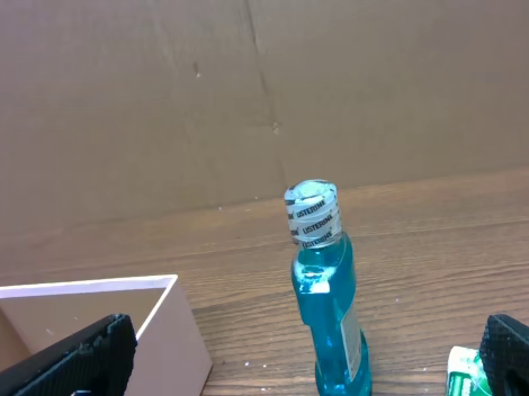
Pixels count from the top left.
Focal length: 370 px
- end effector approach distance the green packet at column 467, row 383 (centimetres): 10
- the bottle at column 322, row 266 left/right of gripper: right
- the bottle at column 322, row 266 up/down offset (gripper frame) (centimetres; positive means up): -5
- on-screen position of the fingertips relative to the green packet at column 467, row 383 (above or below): above
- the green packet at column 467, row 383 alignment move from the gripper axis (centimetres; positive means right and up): (+11, -14)
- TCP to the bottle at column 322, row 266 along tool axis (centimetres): 10
